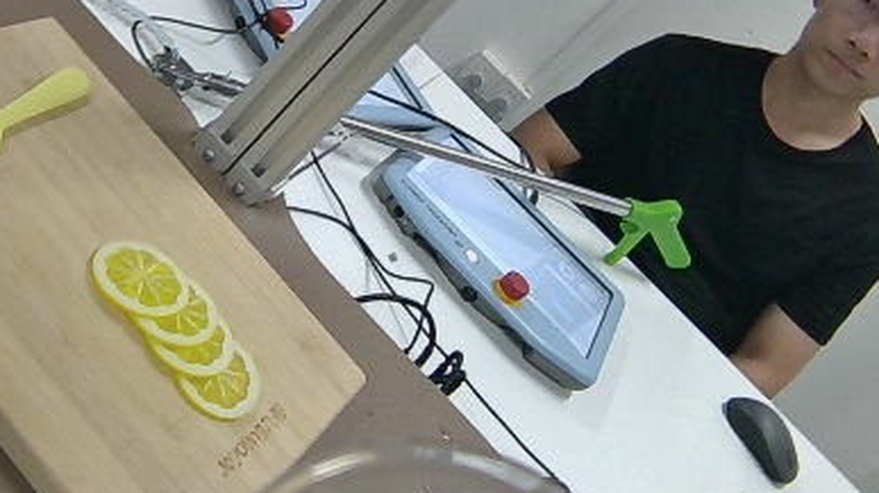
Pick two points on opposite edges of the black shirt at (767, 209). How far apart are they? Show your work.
Physical span ≈ 46.5 cm
Endpoints: (617, 59), (858, 300)
Span in pixels = √((858 − 617)² + (300 − 59)²) = 341 px
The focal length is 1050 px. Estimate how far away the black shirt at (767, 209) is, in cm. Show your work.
Distance = focal length × physical span / span in pixels = 1050 × 46.5 / 341 = 143.2 cm
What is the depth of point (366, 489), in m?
0.310
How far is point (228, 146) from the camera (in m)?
0.740
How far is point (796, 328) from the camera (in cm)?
145.9
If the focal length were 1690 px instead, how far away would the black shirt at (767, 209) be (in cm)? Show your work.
Distance = focal length × physical span / span in pixels = 1690 × 46.5 / 341 = 230.5 cm
